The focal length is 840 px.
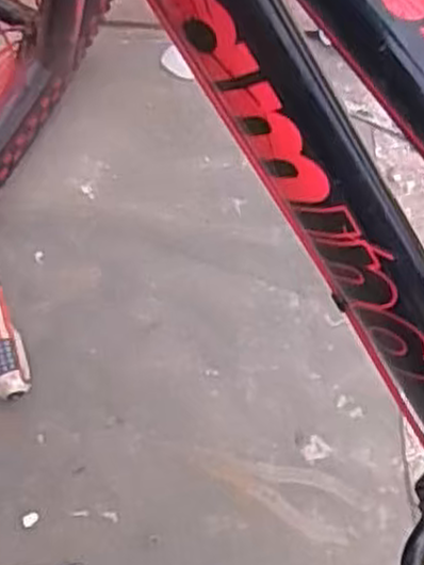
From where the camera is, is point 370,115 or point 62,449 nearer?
point 62,449

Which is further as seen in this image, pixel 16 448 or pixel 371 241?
pixel 16 448

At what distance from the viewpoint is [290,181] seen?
393 mm

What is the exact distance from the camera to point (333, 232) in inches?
15.57

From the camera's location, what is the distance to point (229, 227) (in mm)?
844

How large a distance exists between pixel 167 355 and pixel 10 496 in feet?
0.596

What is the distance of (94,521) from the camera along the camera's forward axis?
2.484ft

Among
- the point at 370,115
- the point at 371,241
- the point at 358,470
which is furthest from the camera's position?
the point at 370,115

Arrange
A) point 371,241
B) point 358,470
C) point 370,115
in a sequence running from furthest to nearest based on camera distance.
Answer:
point 370,115
point 358,470
point 371,241

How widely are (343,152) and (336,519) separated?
1.549 feet

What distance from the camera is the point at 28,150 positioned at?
884 millimetres

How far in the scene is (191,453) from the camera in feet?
2.529

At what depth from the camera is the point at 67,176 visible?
0.877m

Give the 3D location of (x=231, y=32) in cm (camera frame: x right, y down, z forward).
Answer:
(0.8, -10.6, 34.6)

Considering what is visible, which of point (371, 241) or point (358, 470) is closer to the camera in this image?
point (371, 241)

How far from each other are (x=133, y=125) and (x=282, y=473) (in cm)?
39.2

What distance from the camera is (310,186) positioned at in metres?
0.384

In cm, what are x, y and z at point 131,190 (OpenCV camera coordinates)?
(-8.2, -9.6, 86.5)

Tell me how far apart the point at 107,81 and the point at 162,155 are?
117 mm

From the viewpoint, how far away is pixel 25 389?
2.574ft

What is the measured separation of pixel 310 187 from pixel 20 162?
55.5cm

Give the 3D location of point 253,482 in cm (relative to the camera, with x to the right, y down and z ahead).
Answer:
(3.8, 17.6, 76.2)

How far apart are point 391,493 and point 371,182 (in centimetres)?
46.3
